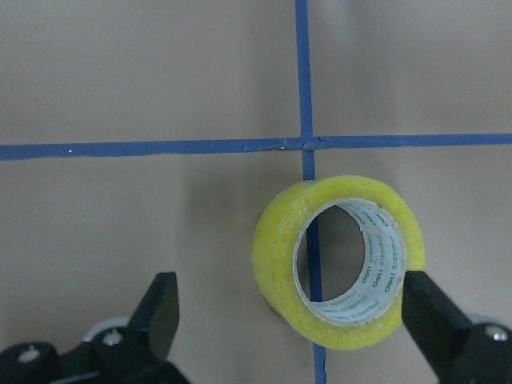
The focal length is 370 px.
For the tape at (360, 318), give the up-or-down offset from the gripper's boresight in the wrist image.
Options: 2.5 inches down | 2.5 inches up
Answer: 2.5 inches down
Would the gripper have to move left or right to meet the tape?
Options: right | left
Answer: right
